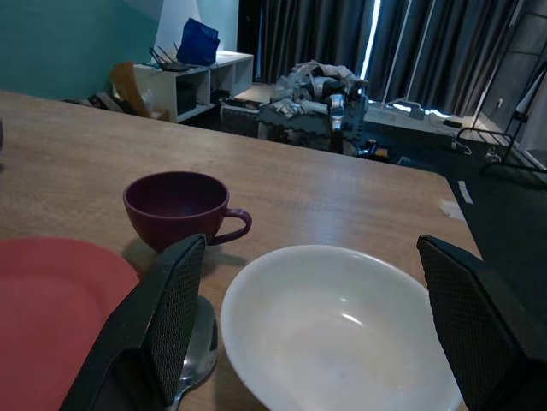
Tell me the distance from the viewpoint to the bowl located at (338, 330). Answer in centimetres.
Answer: 26.1
